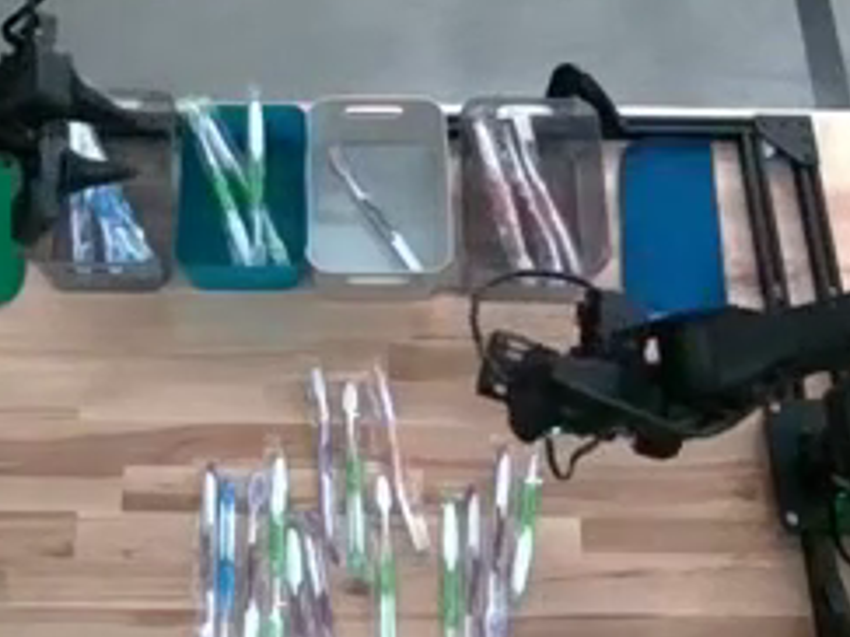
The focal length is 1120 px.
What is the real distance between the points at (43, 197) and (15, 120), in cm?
5.9
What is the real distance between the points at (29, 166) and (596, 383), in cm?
45.0
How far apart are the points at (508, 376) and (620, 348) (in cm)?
11.6
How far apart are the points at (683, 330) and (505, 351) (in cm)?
16.6
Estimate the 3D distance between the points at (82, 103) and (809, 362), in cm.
57.2
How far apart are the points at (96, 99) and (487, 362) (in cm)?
38.0
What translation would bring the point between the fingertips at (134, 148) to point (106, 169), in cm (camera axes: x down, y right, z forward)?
2.1, -1.7, -3.4
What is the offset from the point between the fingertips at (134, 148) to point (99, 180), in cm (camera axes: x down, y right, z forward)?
2.8, -2.4, -2.4
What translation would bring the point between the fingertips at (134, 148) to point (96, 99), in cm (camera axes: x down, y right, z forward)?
-3.7, -2.8, -1.9
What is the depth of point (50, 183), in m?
0.826
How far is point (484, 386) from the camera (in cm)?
89.9
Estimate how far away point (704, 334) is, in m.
0.759
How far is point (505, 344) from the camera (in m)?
0.898
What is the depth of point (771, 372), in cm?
73.4
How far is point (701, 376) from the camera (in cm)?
75.0
